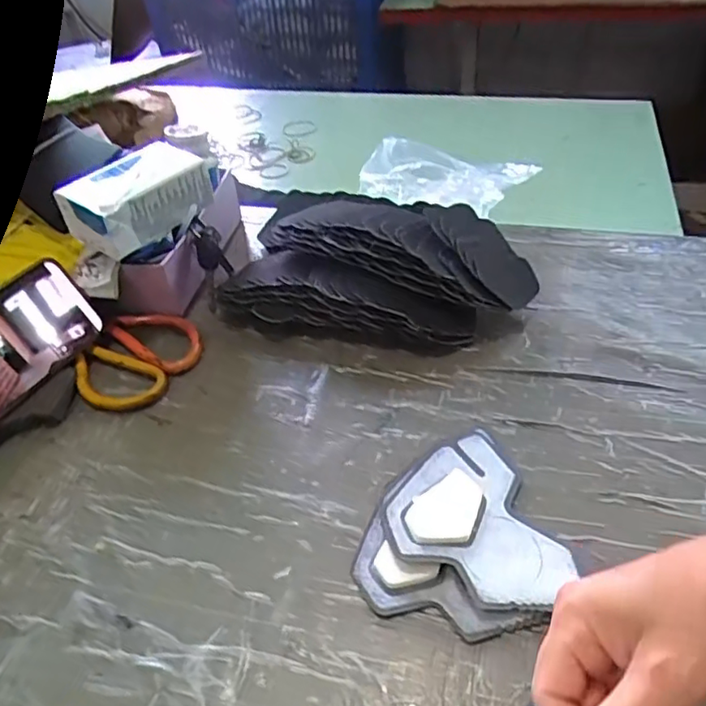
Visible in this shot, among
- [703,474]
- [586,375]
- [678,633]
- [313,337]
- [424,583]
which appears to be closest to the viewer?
[678,633]

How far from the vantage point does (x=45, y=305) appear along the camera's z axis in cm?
47.5

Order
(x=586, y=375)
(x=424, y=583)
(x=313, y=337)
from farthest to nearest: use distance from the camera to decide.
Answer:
(x=313, y=337) > (x=586, y=375) > (x=424, y=583)

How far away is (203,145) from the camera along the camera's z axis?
0.525 m

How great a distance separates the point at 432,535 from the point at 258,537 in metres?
0.111

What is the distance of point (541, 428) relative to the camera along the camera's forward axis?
0.431 metres

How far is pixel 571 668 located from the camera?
264 mm

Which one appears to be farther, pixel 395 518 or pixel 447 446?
pixel 447 446

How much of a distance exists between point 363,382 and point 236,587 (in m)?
0.178

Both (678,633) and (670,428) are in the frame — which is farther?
(670,428)

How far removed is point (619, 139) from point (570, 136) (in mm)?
82

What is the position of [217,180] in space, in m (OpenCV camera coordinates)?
(-0.128, -0.164, 0.573)

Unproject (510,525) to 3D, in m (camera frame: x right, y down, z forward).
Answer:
(0.096, 0.106, 0.370)

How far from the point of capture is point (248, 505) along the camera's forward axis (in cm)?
40.4

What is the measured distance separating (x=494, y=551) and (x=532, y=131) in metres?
0.855

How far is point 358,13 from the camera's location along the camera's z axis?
3.942ft

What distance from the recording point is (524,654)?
322 millimetres

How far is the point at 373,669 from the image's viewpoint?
0.326 meters

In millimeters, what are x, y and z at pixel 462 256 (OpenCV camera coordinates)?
(88, -77, 482)

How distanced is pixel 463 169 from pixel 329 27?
86.1cm

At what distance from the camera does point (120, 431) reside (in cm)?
45.4

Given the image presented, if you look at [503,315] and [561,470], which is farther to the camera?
[503,315]

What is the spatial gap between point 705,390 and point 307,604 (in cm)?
32.0
